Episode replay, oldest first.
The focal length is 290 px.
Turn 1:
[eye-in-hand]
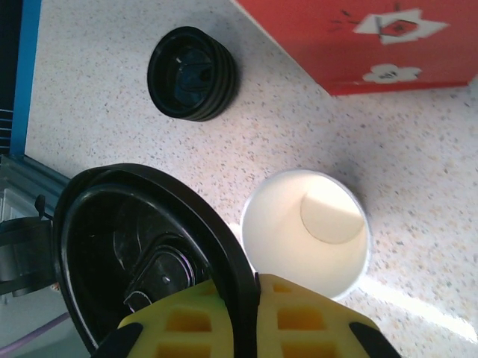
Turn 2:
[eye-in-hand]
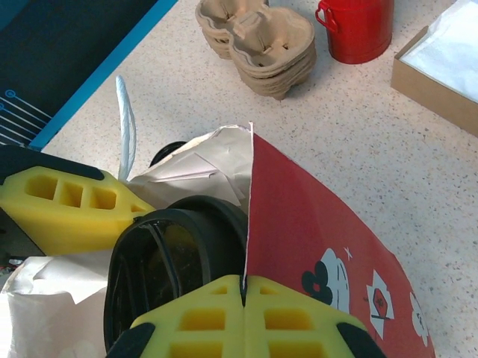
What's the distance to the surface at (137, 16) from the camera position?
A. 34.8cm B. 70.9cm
B.
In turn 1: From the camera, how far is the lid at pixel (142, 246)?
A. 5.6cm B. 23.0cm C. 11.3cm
C.
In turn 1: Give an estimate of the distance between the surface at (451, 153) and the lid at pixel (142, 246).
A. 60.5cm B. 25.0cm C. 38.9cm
B.
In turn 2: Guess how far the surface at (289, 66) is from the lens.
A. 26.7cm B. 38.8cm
B.
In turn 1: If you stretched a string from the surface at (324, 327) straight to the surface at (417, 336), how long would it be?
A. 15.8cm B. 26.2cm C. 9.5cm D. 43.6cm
B.
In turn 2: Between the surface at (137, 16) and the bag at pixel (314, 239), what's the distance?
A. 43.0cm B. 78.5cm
B.
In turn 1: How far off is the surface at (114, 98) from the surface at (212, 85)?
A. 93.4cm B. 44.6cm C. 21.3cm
C.
